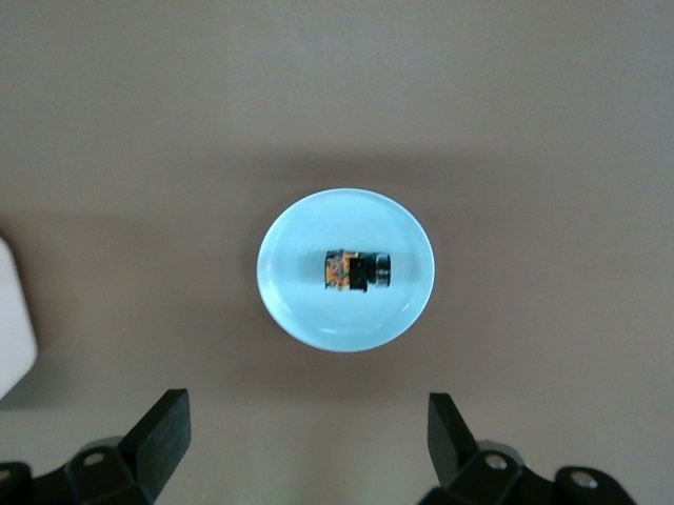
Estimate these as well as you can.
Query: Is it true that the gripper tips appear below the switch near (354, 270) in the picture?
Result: yes
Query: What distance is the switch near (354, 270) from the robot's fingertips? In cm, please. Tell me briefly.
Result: roughly 25 cm
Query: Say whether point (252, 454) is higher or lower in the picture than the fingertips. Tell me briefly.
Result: In the picture, point (252, 454) appears lower than the fingertips.
